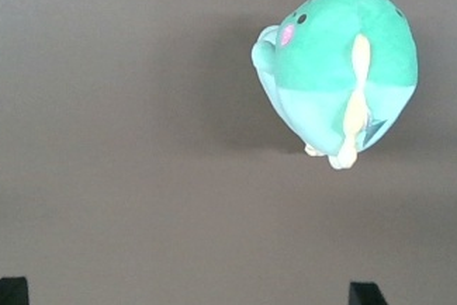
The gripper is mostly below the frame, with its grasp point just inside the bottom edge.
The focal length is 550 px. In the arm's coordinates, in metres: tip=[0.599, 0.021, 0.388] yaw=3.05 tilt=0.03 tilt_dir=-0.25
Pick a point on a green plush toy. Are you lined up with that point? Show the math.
Green plush toy: pixel (336, 66)
Spot straight below the gripper: (227, 112)
Gap right in the picture ~ 0.078 m
Gap up in the picture ~ 0.056 m
Picture right, in the arm's axes = (cos(yaw), sin(yaw)) = (cos(3.05), sin(3.05)) = (-0.996, 0.091)
Picture up, in the arm's axes = (-sin(yaw), cos(yaw)) = (-0.091, -0.996)
Move = gap right * picture right + gap up * picture up = 0.078 * (-0.996, 0.091) + 0.056 * (-0.091, -0.996) = (-0.083, -0.049) m
Target = tip + move = (0.599, 0.021) + (-0.083, -0.049) = (0.516, -0.028) m
Length of the move = sqrt((-0.083)**2 + (-0.049)**2) = 0.096 m
Lined up (within 0.02 m)? 0.096 >= 0.02, so no
